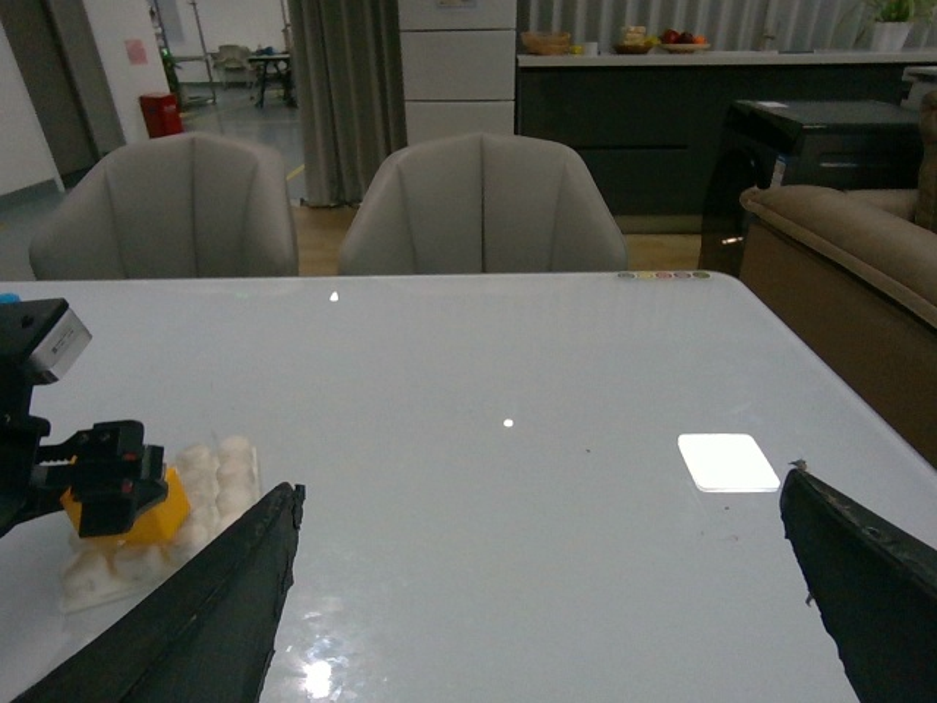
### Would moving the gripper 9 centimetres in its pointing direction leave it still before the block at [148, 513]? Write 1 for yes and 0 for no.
1

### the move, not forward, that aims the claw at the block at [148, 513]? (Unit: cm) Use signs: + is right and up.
-21.1, -19.8

